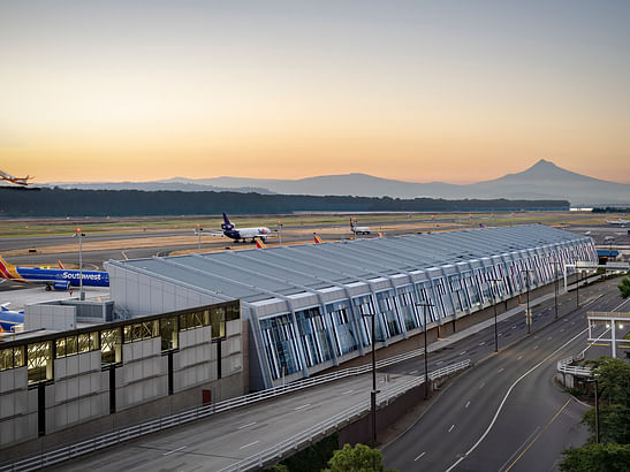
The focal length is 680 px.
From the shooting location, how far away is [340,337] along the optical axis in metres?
59.9

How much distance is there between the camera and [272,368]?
5150 cm

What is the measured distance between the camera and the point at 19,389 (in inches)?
1354

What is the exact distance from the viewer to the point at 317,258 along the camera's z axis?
79194 millimetres

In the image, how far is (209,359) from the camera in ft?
156

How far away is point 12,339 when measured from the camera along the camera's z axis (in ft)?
125

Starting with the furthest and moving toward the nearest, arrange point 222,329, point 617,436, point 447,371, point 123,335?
point 447,371, point 222,329, point 123,335, point 617,436

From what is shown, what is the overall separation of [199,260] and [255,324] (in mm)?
17050

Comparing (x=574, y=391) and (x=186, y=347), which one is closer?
(x=186, y=347)

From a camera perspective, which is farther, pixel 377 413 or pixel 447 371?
pixel 447 371

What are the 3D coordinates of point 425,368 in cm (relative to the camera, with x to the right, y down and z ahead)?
(951, 1145, 5791)

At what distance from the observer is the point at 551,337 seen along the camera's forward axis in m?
77.7

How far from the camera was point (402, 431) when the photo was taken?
4606cm

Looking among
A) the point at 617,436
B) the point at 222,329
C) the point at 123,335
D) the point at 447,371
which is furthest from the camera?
the point at 447,371

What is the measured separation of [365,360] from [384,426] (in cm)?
1581

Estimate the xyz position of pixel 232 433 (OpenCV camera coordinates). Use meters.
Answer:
(-4.86, 11.59, 39.68)

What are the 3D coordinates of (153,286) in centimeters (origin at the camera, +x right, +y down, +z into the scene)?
(-1293, 403, 5442)

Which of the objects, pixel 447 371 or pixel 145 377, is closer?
pixel 145 377

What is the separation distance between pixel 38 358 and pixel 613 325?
50.1 m

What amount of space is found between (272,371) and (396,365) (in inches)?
625

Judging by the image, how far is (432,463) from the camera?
3942 centimetres

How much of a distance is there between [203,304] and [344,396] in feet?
42.9

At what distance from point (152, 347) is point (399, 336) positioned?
105 feet
